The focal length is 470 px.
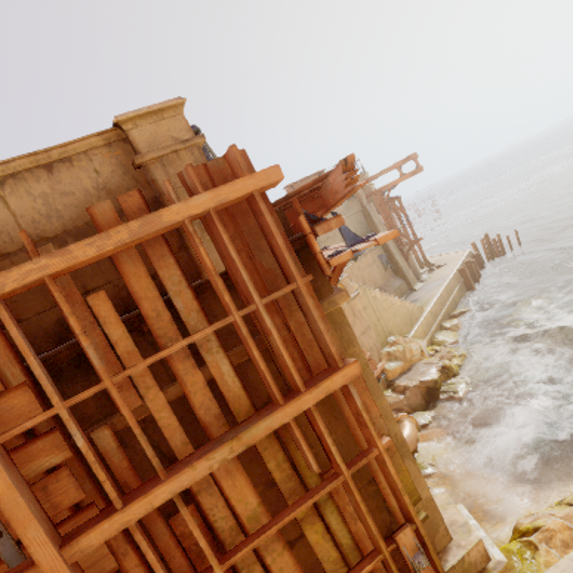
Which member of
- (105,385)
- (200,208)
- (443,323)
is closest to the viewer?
(105,385)

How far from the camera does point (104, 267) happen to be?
13.4 ft

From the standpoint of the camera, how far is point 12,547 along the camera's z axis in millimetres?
3427

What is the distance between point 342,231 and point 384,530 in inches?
121

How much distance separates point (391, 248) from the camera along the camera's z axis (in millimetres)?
25616

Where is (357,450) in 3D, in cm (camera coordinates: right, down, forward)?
(72, 165, 459)

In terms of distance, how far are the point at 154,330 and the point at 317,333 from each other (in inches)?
55.3

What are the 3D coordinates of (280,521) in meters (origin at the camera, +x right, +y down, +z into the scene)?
(-0.04, 2.02, 3.95)

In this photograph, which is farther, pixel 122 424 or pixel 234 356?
pixel 234 356

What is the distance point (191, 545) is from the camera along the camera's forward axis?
12.7 feet

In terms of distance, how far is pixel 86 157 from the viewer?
4144 millimetres

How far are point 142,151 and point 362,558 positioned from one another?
4.18 metres

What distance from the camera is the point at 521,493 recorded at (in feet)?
29.0

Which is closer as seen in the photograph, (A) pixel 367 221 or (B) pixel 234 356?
(B) pixel 234 356

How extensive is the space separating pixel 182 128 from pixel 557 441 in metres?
11.1

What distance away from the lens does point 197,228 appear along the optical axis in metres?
4.28

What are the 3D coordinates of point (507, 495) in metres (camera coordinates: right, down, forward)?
(4.48, 4.23, 8.97)

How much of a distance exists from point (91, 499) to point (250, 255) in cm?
234

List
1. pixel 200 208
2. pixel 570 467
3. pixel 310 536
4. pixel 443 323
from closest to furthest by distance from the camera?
pixel 200 208 < pixel 310 536 < pixel 570 467 < pixel 443 323

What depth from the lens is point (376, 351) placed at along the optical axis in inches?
605

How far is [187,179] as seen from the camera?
4126 millimetres

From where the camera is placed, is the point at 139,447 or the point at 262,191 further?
the point at 262,191

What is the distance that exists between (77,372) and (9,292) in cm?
79
